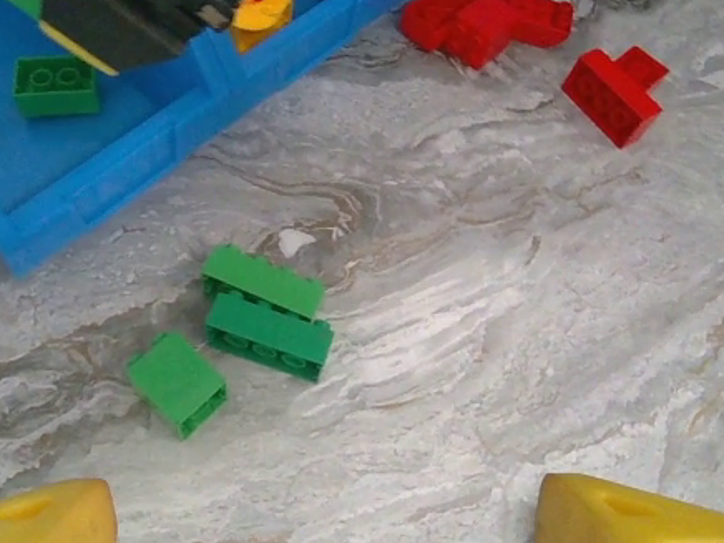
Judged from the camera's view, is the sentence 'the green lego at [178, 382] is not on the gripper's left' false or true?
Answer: false
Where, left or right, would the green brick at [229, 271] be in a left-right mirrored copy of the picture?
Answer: right
